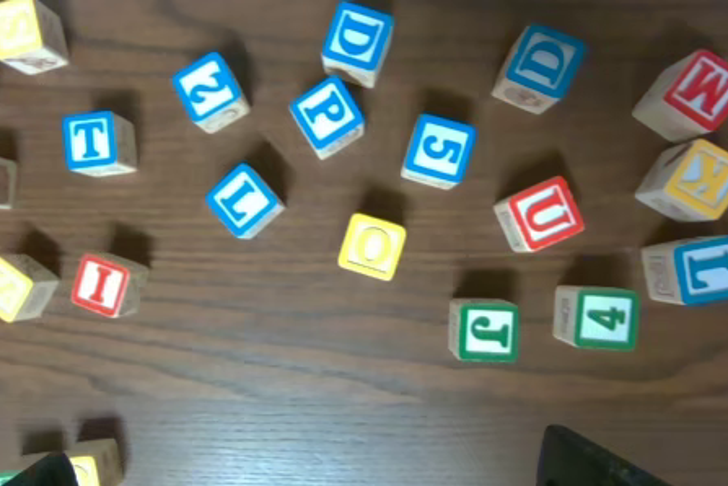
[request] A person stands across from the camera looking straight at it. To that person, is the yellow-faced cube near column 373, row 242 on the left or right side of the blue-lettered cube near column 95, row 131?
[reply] left
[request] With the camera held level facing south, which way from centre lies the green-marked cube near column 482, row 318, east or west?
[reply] west
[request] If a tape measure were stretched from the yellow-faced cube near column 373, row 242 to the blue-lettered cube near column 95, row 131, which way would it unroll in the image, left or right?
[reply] left
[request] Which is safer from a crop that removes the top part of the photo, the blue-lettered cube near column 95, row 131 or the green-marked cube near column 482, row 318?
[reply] the green-marked cube
